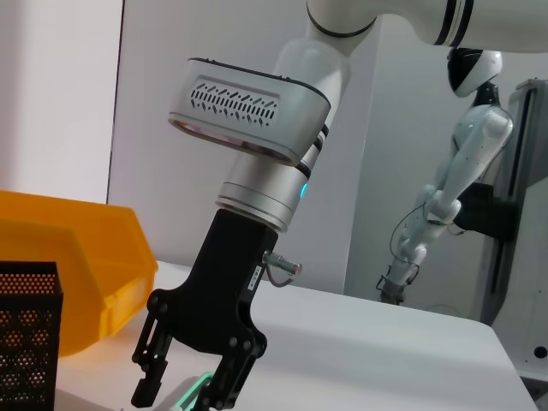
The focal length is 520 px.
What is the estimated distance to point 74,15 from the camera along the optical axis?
0.690 metres

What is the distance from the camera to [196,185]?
32.02 inches

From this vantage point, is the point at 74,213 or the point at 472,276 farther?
the point at 472,276

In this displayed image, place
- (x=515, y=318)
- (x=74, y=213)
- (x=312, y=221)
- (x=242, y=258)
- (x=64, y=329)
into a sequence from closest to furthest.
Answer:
1. (x=242, y=258)
2. (x=64, y=329)
3. (x=74, y=213)
4. (x=312, y=221)
5. (x=515, y=318)

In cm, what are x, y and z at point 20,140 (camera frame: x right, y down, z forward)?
(-29.6, -8.0, 62.9)

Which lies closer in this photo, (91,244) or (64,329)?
(64,329)

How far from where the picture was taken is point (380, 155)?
7.178 feet

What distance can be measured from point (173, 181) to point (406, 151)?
5.065 feet

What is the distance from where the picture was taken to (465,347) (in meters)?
0.609

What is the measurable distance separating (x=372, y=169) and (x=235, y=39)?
1504 millimetres

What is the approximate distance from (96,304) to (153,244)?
0.420 metres

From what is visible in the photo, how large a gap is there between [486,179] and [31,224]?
6.082 feet

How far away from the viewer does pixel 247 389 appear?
0.438 metres

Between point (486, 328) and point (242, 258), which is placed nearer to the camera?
point (242, 258)

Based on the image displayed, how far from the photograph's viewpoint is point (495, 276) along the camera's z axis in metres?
1.889

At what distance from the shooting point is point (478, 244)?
6.850 ft

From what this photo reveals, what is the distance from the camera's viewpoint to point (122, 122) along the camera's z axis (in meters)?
0.821

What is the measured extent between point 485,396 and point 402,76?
1.842m

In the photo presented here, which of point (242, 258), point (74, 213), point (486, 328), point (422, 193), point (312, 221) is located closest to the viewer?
point (242, 258)

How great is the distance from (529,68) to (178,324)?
2.160 meters

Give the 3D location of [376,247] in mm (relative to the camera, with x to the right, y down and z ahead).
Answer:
(462, 170, 2239)

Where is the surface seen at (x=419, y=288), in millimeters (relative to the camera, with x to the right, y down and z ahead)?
(620, 336, 2159)

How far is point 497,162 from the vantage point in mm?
1951
